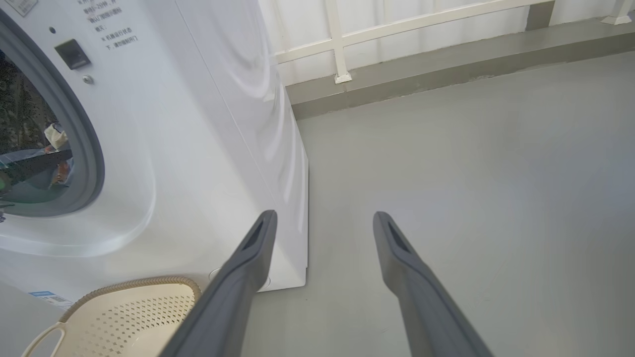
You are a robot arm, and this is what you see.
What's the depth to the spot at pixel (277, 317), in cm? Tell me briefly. Around 42.0 centimetres.
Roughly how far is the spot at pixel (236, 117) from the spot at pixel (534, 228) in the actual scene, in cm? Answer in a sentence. The distance is about 51.8 centimetres.
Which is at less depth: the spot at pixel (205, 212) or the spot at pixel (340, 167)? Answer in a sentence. That would be the spot at pixel (205, 212).
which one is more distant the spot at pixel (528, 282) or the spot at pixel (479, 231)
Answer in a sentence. It's the spot at pixel (479, 231).
